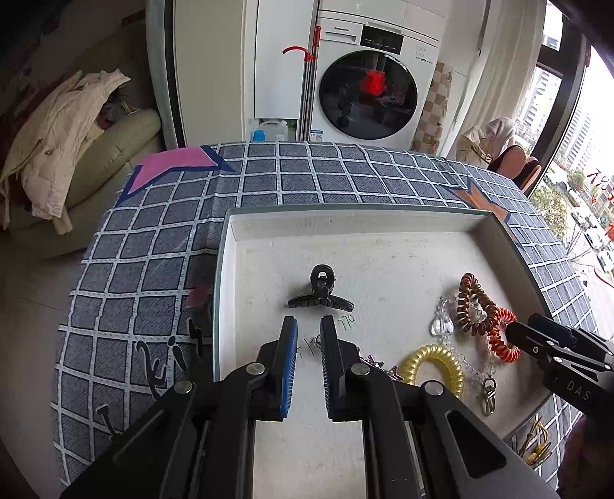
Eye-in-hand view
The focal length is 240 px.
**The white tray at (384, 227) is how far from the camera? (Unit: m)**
It's roughly 0.213 metres from the lens.

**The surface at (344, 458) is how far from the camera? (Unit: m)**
It's roughly 0.106 metres from the lens.

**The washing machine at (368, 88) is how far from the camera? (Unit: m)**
It's roughly 0.873 metres from the lens.

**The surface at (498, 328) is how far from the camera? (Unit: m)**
It's roughly 0.145 metres from the lens.

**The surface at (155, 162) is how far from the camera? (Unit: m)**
It's roughly 0.278 metres from the lens.

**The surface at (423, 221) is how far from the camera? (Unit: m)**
It's roughly 0.215 metres from the lens.

